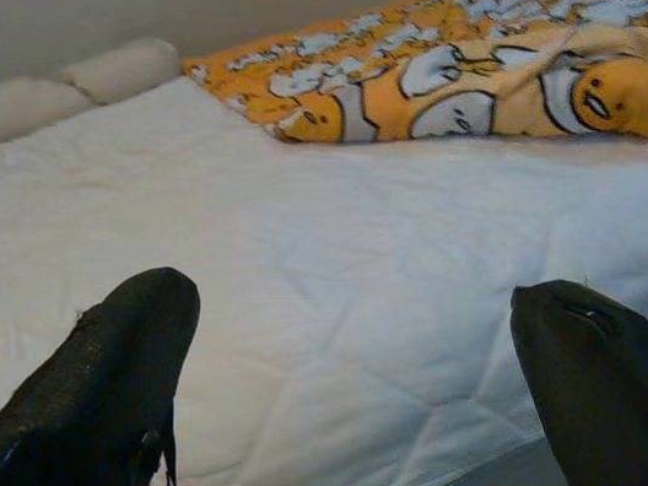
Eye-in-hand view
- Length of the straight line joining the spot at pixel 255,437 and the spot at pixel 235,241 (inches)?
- About 9.3 inches.
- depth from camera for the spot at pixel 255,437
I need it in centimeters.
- It's about 36.2 centimeters away.
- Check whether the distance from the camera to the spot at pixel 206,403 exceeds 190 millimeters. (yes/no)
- yes
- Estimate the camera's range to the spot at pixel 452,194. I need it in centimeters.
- Its depth is about 53.2 centimeters.
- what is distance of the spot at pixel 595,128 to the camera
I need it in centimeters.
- It's roughly 54.5 centimeters from the lens.
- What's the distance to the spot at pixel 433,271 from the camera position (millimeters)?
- Roughly 444 millimeters from the viewpoint.
